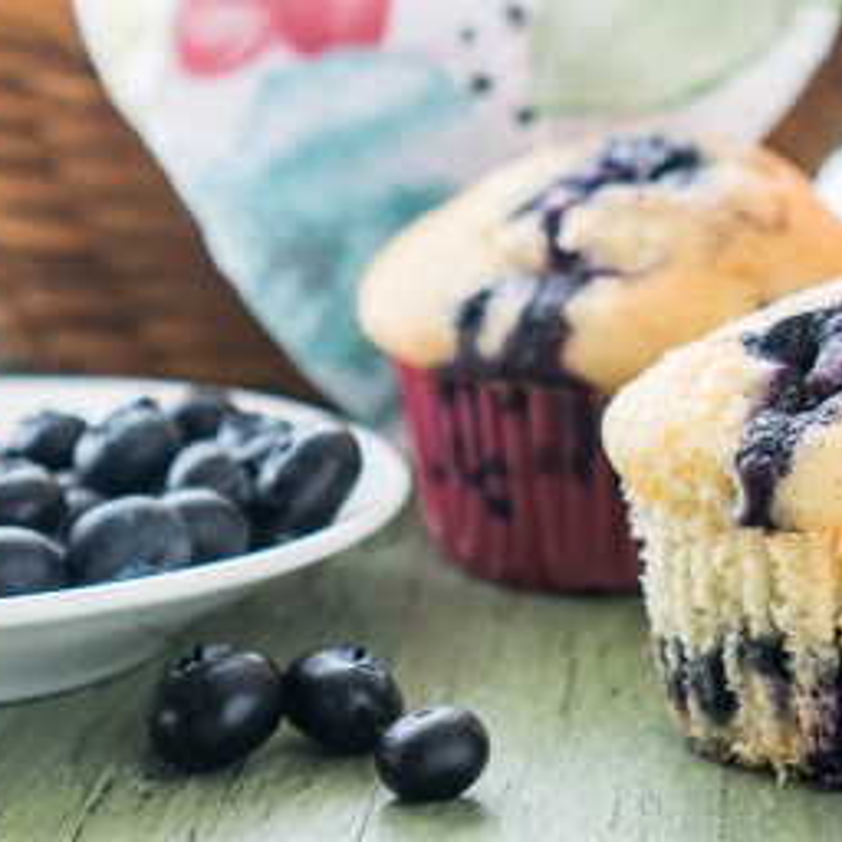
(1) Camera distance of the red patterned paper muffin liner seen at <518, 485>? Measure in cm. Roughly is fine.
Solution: around 48 centimeters
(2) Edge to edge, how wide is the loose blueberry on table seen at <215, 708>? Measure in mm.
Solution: around 14 millimeters
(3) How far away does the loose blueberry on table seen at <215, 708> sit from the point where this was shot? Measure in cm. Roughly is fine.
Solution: around 40 centimeters
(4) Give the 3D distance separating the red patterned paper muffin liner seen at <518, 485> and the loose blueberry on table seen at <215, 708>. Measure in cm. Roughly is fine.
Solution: around 9 centimeters
